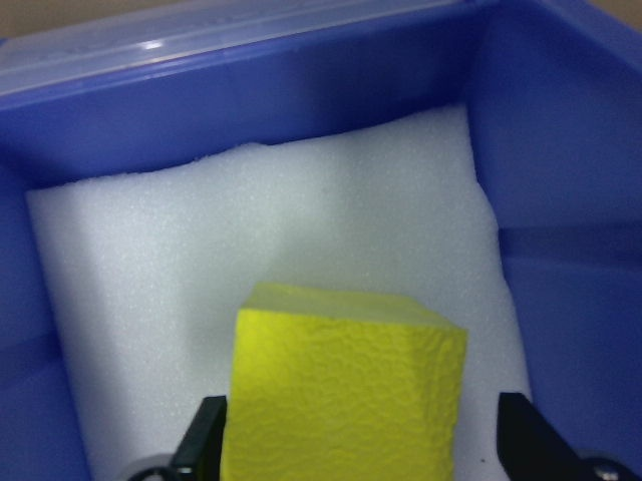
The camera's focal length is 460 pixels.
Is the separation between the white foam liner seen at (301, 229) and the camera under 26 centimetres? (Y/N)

Y

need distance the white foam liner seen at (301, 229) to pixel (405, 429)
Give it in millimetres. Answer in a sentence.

Taking depth into account, the white foam liner seen at (301, 229) and pixel (405, 429) are 85 millimetres apart.

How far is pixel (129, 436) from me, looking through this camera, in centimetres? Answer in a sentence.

In this image, the depth of pixel (129, 436) is roughly 17.3 centimetres.

